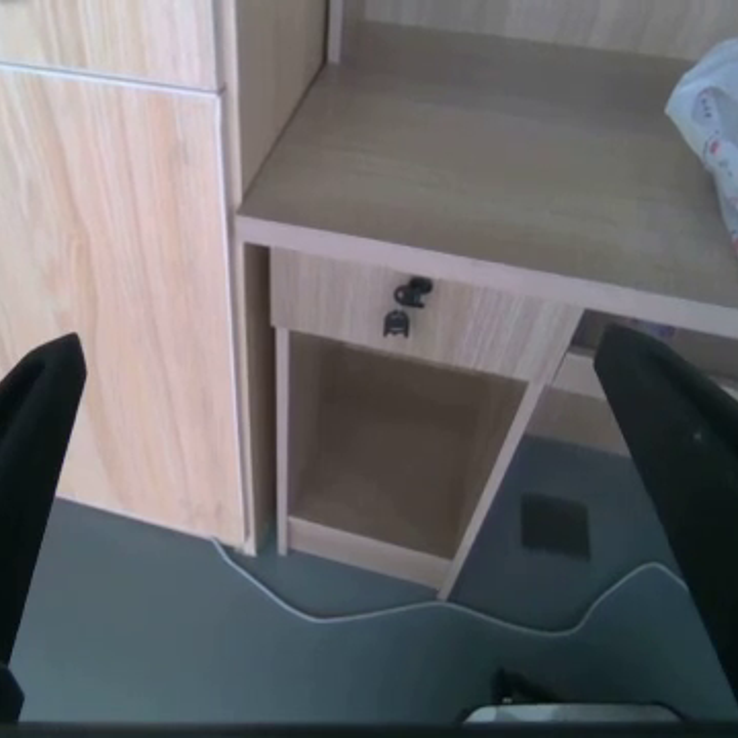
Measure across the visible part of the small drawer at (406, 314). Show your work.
Real size ≈ 26.2 cm
Edges: (271, 288), (567, 346)
Size in pixels = √((567 - 271)² + (346 - 288)²) = 302 px
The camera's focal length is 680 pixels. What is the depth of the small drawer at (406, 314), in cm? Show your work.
Depth = focal length × real size / size in pixels = 680 × 26.2 / 302 = 59.0 cm
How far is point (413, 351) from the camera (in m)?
0.626
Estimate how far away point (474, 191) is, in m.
0.583
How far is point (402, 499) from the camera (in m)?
0.962
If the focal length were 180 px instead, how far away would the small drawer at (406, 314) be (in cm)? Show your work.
Depth = focal length × real size / size in pixels = 180 × 26.2 / 302 = 15.6 cm
